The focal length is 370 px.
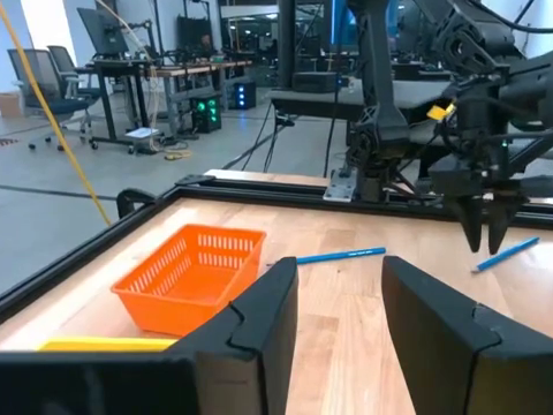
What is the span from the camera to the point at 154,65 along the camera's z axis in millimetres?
4131

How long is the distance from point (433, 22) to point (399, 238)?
0.986 feet

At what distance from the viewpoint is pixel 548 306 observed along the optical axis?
0.395m

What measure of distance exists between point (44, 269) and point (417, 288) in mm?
524

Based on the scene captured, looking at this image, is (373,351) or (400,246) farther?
(400,246)

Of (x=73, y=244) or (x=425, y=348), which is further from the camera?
(x=73, y=244)

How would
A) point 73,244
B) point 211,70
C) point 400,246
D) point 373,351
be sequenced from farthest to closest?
1. point 211,70
2. point 73,244
3. point 400,246
4. point 373,351

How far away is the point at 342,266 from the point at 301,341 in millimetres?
150

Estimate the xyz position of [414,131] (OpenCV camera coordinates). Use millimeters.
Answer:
(356, -195, 936)

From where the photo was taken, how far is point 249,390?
5.2 centimetres

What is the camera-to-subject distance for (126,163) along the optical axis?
3.854m

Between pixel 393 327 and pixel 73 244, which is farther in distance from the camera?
pixel 73 244

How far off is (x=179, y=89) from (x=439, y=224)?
4.795 meters

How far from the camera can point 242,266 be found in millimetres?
397

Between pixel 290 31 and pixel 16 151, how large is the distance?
14.504 feet

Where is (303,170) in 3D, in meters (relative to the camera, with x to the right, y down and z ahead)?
(0.232, -0.314, 3.127)

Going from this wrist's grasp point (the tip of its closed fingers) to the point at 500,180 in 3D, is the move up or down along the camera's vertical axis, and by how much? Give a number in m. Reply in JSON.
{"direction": "up", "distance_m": 0.051}

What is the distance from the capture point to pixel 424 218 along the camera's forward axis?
0.617 m

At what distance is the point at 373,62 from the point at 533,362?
604 millimetres

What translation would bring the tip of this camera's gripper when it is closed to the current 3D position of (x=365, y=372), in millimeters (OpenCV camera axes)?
(61, 130, 222)

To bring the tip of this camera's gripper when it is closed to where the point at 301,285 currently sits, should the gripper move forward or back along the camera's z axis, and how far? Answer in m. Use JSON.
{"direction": "forward", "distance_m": 0.352}

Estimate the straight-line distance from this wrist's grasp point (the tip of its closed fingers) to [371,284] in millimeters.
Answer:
368

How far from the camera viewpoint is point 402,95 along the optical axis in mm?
1050

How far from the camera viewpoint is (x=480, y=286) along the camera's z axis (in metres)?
0.438

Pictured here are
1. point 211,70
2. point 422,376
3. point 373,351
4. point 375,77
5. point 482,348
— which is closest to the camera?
point 482,348

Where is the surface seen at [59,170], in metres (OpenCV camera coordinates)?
(-2.078, -0.360, 3.757)

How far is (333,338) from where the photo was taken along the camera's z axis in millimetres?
372
